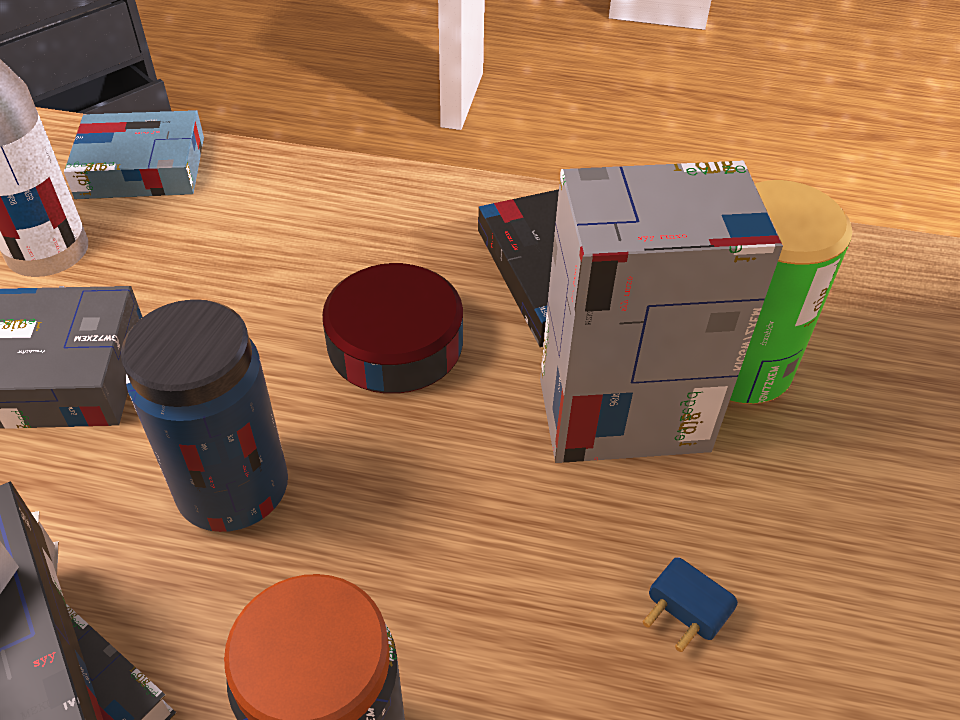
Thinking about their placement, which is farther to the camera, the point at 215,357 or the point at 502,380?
the point at 502,380

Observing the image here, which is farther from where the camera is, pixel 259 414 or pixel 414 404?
pixel 414 404

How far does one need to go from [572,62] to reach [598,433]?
1.972 metres

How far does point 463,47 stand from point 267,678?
1.828 meters

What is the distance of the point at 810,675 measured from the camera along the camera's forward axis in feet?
1.472

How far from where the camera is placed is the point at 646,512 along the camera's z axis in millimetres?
508

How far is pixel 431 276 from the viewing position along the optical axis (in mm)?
577

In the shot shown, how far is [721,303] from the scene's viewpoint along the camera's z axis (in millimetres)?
440

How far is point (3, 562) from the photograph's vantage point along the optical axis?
0.367 meters

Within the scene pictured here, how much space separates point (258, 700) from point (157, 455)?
17.2 centimetres

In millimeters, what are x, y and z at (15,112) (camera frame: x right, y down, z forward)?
(-272, -145, 543)

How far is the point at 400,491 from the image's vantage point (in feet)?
1.687

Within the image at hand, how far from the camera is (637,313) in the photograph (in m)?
0.440

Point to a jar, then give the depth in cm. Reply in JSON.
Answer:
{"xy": [206, 413], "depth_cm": 41.9}

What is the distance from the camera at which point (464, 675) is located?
17.56 inches

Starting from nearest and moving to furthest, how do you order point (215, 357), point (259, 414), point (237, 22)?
point (215, 357), point (259, 414), point (237, 22)

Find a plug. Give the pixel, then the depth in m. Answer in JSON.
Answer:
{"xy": [690, 601], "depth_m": 0.457}

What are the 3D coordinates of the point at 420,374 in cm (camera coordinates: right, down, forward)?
(-3.5, 0.9, 54.7)

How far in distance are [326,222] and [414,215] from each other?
6.3 cm
